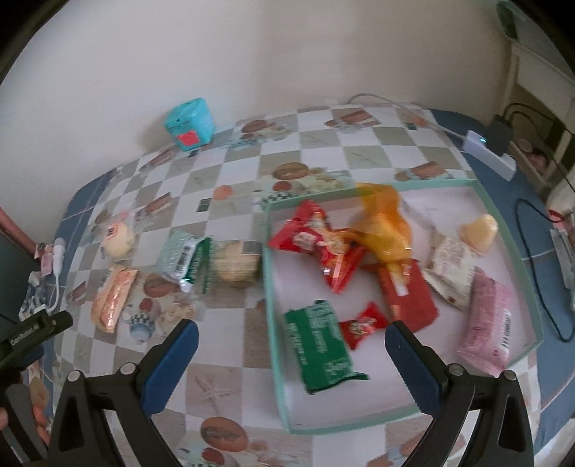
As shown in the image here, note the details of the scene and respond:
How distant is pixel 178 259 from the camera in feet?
0.78

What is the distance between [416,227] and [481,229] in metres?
0.08

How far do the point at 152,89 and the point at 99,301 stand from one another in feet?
1.44

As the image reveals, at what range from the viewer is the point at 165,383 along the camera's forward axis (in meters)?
0.06

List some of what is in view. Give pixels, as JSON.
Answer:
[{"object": "cream wall", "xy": [249, 52]}, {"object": "teal-rimmed tray", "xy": [512, 249]}]

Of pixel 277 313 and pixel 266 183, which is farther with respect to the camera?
pixel 266 183

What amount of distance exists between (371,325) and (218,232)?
21.2cm

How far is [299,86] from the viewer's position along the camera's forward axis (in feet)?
1.29

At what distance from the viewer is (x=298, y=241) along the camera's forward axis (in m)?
0.20

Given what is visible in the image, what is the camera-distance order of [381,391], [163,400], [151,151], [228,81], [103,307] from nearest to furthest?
1. [163,400]
2. [381,391]
3. [103,307]
4. [228,81]
5. [151,151]

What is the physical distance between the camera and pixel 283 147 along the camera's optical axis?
1.183ft

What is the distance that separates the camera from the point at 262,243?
0.24 meters

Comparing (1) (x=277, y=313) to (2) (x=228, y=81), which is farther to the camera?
(2) (x=228, y=81)

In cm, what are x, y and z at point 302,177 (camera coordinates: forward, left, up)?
(31.2, -2.1, 7.9)

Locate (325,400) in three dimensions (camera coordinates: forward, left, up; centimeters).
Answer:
(15.6, -3.4, -14.5)

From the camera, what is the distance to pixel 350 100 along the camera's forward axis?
1.350 feet

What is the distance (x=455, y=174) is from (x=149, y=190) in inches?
21.33

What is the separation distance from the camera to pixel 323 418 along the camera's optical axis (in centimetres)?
14.6
